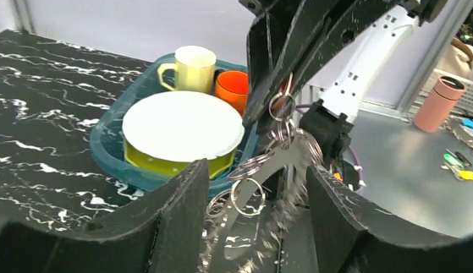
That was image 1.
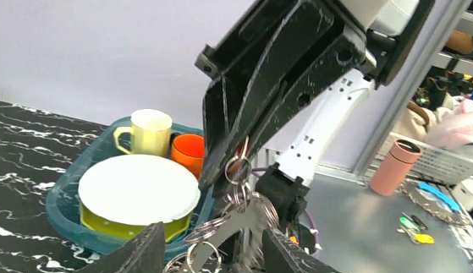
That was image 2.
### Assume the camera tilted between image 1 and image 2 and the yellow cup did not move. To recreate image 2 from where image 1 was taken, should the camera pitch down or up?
Up.

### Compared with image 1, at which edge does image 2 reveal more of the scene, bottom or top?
Top.

